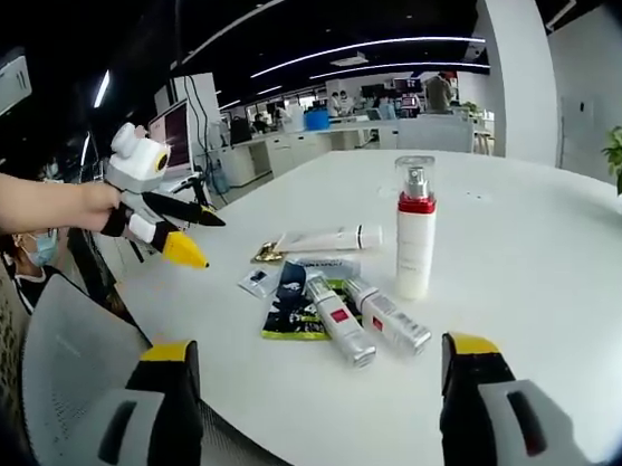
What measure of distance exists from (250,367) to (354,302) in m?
0.140

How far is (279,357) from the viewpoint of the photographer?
0.228 metres

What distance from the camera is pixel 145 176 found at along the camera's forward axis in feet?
0.707

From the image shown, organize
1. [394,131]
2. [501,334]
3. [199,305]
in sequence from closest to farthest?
[501,334]
[199,305]
[394,131]

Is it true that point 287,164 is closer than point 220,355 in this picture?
No

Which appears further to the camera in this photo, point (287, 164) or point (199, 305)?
point (287, 164)

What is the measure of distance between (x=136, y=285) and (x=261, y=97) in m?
6.101

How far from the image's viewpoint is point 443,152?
2.967 feet

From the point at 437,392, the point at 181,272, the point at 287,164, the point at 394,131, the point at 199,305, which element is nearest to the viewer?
the point at 437,392

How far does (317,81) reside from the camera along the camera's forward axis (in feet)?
16.291

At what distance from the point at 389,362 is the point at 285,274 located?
0.205 meters

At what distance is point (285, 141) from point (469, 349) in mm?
3066

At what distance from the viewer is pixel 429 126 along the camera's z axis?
3.429ft

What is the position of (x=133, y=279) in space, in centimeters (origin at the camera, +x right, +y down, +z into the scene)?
(-41.6, 10.7, 42.7)

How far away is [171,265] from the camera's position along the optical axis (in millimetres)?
451

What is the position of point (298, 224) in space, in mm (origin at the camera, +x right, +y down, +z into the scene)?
(-27, -19, 510)

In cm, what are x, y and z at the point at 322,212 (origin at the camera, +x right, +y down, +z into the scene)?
(2.5, -4.6, 53.7)

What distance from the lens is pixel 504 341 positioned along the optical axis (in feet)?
0.547

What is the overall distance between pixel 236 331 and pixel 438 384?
23.9 cm

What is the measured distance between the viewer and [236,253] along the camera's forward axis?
0.448 m

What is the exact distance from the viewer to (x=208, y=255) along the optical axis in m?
0.462

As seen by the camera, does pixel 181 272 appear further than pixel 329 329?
Yes

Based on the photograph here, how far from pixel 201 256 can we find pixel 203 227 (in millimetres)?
437
